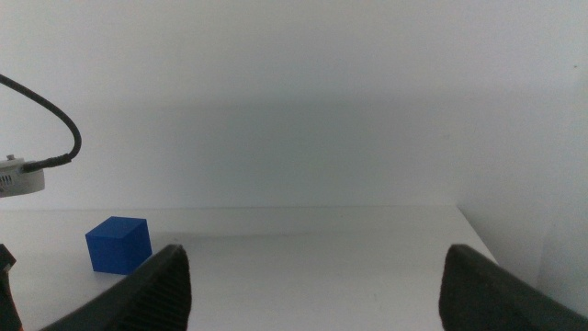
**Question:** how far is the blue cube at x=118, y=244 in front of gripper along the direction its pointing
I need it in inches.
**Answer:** 12.6 inches

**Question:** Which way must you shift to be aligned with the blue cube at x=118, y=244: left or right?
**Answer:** Left

